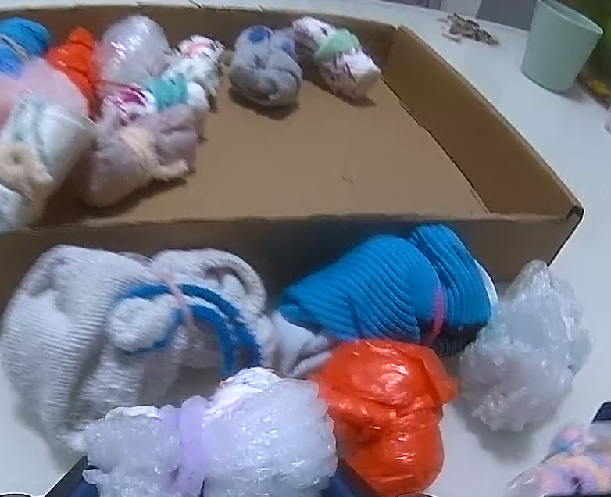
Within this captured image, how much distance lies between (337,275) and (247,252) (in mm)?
34

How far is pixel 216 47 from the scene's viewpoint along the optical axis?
0.364 metres

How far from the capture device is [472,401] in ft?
0.718

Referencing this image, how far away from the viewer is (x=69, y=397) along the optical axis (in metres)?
0.159

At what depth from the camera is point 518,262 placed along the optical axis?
0.937 feet

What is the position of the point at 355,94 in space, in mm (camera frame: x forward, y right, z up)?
(392, 36, 105)

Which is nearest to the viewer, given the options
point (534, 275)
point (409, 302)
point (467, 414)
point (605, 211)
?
point (409, 302)

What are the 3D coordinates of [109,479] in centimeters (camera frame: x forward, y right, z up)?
(11.7, -4.3, -5.1)

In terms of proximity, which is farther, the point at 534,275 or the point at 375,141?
the point at 375,141

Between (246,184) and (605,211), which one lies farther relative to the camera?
(605,211)

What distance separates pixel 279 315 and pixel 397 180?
0.152m

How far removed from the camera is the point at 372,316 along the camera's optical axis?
0.204 meters

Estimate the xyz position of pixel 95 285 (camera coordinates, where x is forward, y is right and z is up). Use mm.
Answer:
(167, -62, -10)

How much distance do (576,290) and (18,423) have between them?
0.290m

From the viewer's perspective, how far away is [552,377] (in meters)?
0.197

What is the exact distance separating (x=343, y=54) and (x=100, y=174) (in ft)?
0.673

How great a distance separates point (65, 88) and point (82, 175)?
51 mm

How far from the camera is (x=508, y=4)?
1480 mm

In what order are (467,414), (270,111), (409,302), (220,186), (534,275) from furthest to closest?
(270,111)
(220,186)
(534,275)
(467,414)
(409,302)

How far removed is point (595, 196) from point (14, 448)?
1.356 ft

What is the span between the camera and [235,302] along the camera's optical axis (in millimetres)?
192

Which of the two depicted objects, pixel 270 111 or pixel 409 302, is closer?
pixel 409 302

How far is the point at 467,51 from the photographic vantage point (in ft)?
1.901
